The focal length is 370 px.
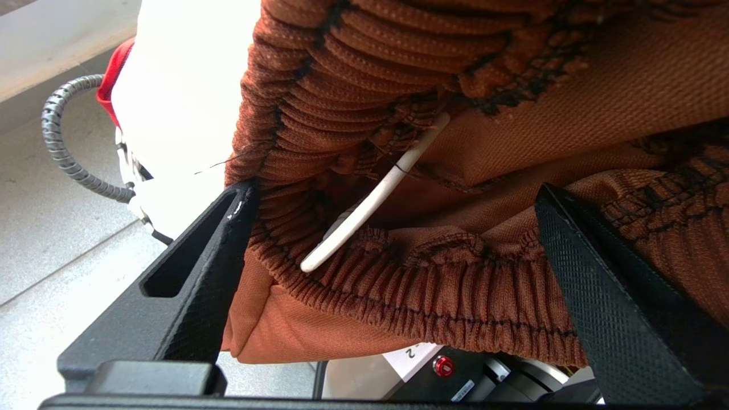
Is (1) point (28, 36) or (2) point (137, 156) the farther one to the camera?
(1) point (28, 36)

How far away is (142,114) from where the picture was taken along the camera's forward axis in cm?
30.9

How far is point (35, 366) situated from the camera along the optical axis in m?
0.61

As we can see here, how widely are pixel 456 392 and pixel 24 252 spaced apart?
2.422 feet

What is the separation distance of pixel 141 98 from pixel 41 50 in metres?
0.39

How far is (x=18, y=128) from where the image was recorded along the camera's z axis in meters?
0.64

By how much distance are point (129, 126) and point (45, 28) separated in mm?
350

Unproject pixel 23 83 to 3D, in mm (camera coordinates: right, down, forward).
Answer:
(-526, -200, 566)

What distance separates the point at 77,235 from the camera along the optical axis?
2.112 ft

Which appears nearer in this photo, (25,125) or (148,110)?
(148,110)

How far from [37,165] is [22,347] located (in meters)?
0.31

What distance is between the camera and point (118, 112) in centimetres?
32.2

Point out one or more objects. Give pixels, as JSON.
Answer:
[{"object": "grey corrugated hose", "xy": [62, 147]}]

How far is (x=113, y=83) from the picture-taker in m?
0.34

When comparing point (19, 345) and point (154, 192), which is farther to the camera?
point (19, 345)

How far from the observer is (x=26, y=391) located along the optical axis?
1.978 feet

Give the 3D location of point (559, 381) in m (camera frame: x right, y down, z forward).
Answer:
(0.211, 0.182, 0.394)

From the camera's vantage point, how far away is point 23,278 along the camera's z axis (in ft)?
2.04
